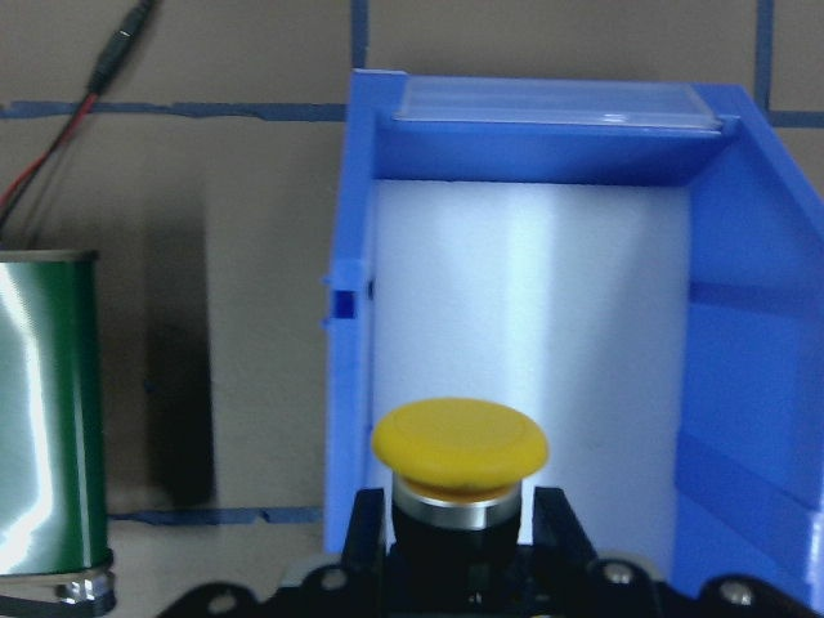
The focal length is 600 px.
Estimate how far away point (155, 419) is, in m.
0.354
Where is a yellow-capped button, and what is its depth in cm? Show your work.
Position in the image: (447, 444)
Edge pixels: (372, 446), (547, 446)
Size in pixels = 547 − 372 = 175 px
Physical size ≈ 4.2 cm
Distance from the camera = focal length × physical size ÷ size in pixels = 600 × 4.2 ÷ 175 = 14.4 cm
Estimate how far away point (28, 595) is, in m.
0.288
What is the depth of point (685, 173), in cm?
31.6
